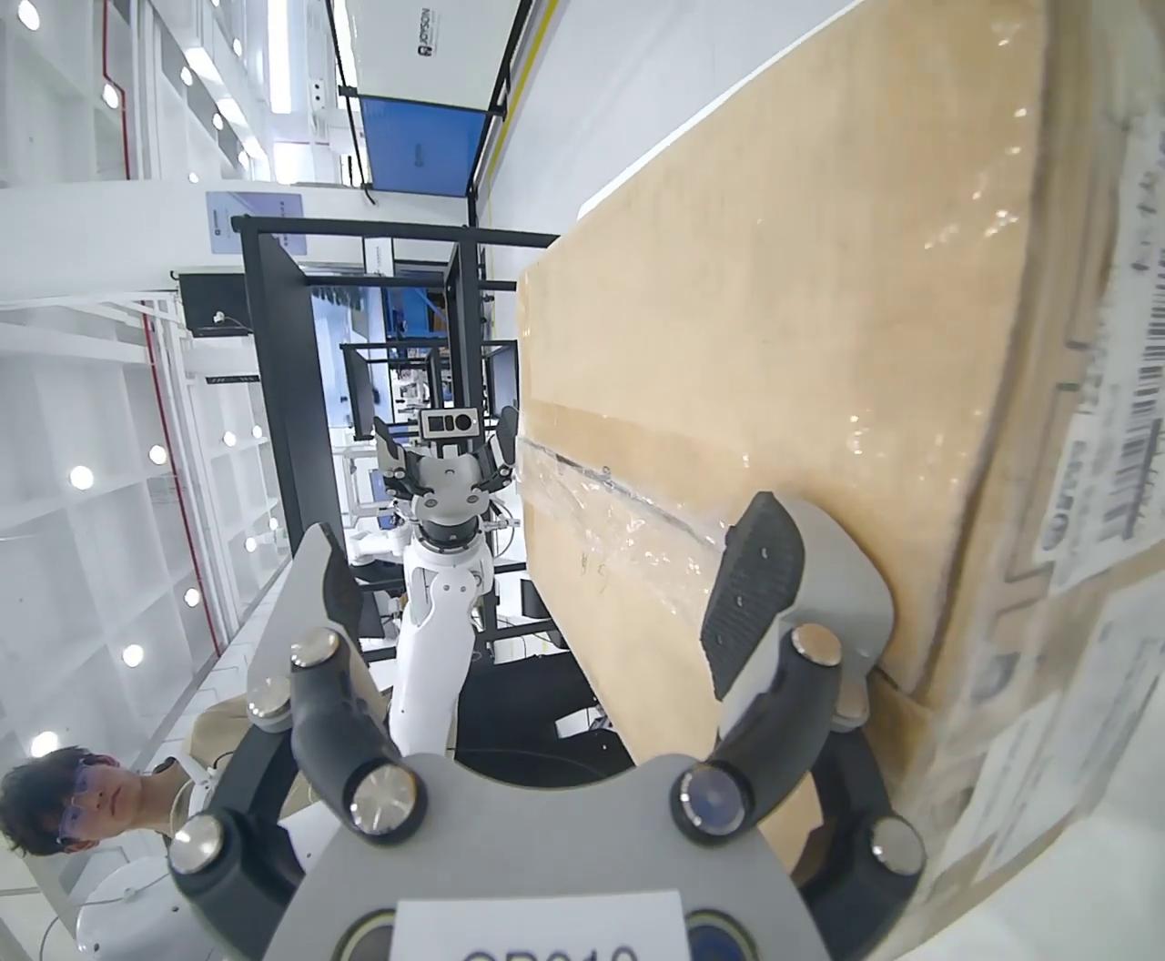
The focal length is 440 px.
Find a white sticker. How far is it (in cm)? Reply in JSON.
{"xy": [608, 925], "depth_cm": 4.4}
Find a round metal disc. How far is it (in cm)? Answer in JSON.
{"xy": [196, 845], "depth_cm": 5.3}
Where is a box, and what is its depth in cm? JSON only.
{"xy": [884, 291], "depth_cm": 7.1}
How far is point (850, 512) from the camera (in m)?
0.085
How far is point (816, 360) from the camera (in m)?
0.087
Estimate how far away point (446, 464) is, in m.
0.412
